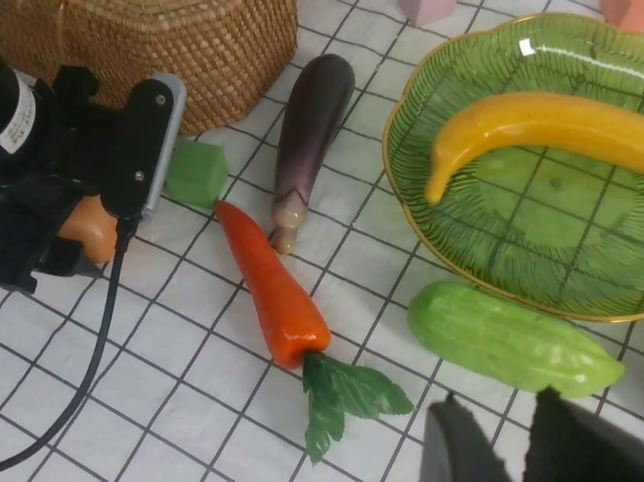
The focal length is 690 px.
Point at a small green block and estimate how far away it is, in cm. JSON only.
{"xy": [195, 172], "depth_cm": 49.8}
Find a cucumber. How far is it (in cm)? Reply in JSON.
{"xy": [511, 349], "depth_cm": 40.6}
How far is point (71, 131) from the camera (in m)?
0.371
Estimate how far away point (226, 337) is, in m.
0.474
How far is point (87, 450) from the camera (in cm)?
45.0
